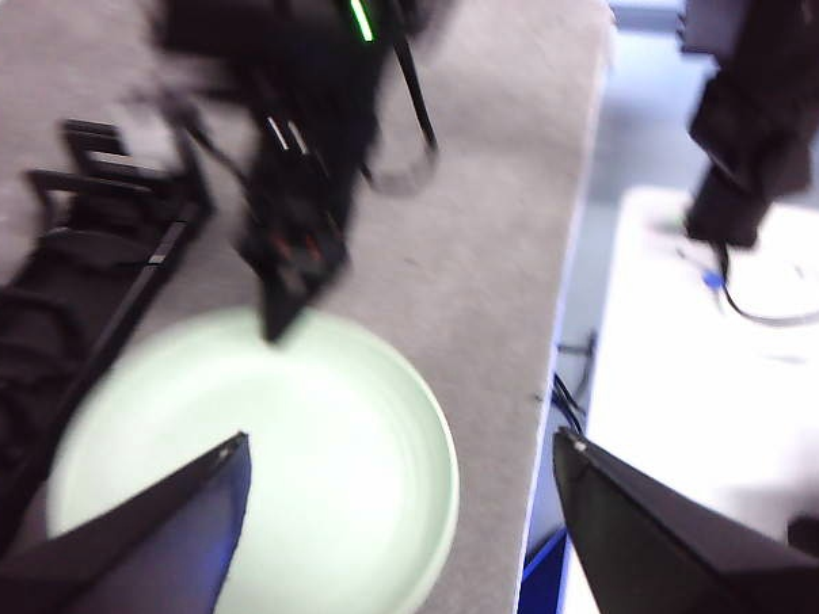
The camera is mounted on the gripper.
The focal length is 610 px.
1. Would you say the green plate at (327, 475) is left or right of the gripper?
left
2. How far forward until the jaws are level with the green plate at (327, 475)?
7.9 in
